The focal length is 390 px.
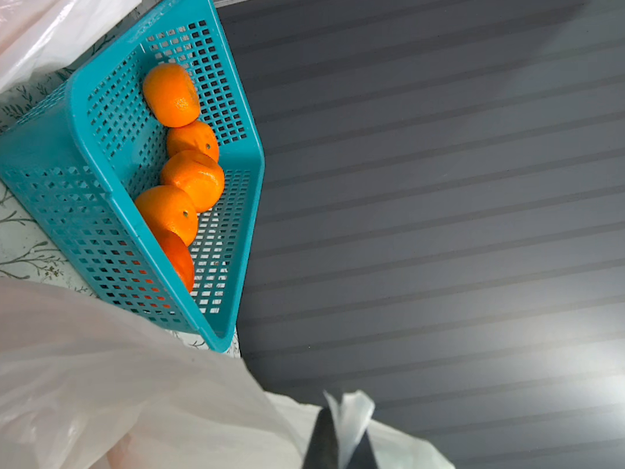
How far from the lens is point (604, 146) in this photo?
2.029ft

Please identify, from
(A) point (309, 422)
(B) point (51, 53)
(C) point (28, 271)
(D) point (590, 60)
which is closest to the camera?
(A) point (309, 422)

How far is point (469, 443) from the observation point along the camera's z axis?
2.240ft

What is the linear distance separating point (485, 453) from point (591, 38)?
0.69 metres

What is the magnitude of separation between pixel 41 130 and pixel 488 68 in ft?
2.12

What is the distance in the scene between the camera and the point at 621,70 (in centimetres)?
60.7

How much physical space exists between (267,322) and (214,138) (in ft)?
1.07

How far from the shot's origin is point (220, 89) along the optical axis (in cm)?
55.7

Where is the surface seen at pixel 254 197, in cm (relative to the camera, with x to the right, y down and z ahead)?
(-8.0, -5.0, 55.4)

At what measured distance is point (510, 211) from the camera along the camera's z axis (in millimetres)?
648

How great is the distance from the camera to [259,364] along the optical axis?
0.73m

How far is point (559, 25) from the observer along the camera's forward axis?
0.62 meters

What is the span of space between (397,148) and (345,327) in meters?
0.31

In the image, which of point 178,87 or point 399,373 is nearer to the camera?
point 178,87

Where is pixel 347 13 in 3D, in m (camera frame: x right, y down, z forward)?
(0.063, -0.372, 0.672)

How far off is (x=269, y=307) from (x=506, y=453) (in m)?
0.47

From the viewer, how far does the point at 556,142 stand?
630 millimetres

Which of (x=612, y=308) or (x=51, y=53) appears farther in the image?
(x=612, y=308)

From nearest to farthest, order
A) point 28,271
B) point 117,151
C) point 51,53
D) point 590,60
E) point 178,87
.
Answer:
point 51,53, point 28,271, point 117,151, point 178,87, point 590,60

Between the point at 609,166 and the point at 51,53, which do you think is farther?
the point at 609,166

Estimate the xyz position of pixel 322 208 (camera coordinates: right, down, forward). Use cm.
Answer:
(2.1, -4.4, 69.8)

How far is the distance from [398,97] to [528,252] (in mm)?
335

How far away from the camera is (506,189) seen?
647 mm
